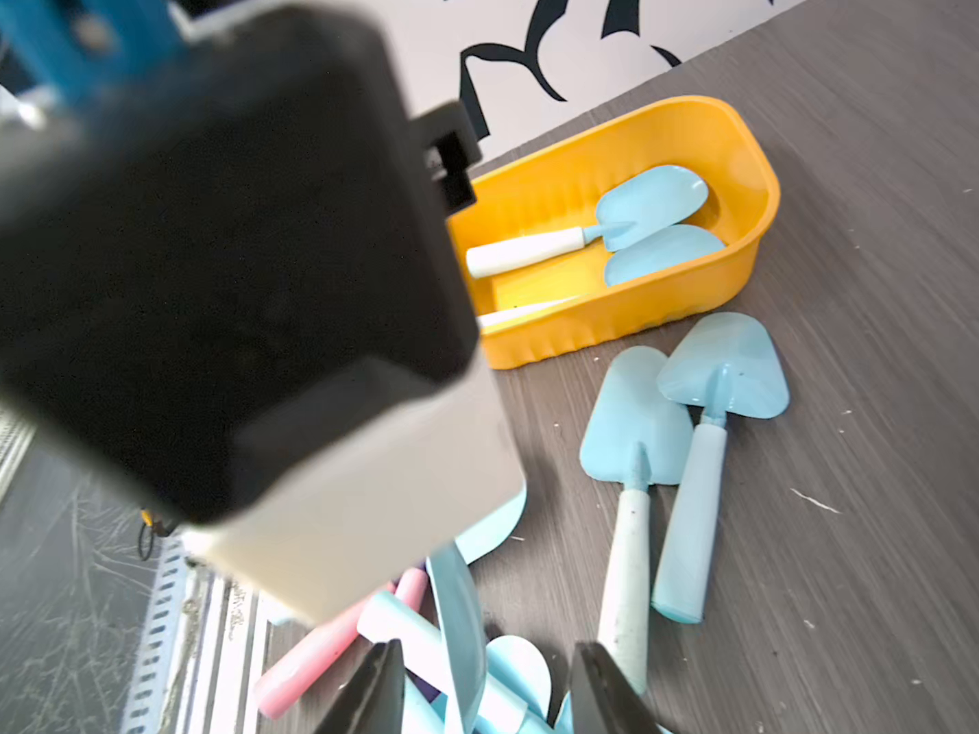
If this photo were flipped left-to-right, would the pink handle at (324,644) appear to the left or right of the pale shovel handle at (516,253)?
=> right
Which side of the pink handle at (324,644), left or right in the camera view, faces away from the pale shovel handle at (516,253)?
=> left
